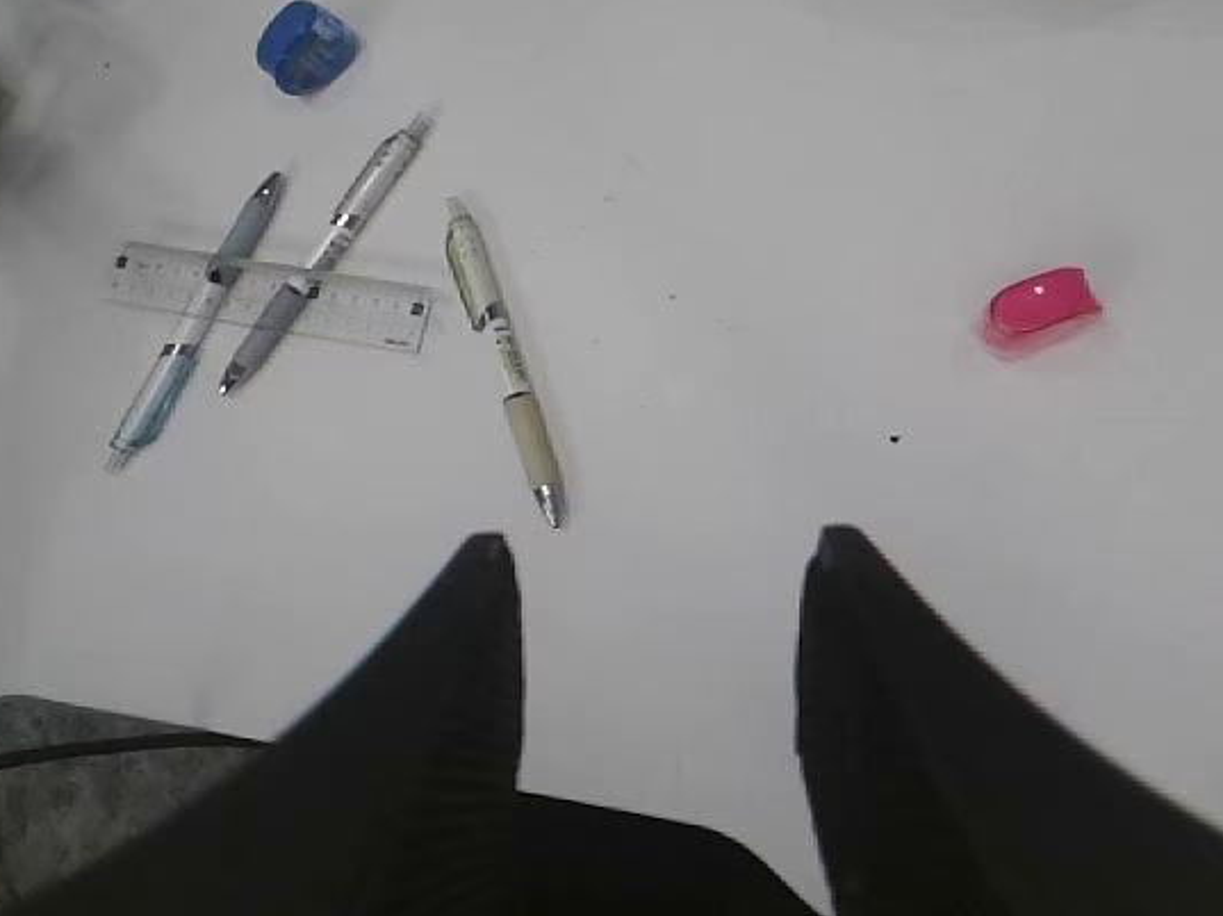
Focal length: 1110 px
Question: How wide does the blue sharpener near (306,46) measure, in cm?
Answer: 3.9

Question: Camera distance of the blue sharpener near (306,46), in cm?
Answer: 49.0

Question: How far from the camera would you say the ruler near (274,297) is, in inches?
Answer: 19.1

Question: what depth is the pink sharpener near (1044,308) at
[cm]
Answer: 37.8

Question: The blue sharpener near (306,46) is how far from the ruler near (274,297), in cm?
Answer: 11.0

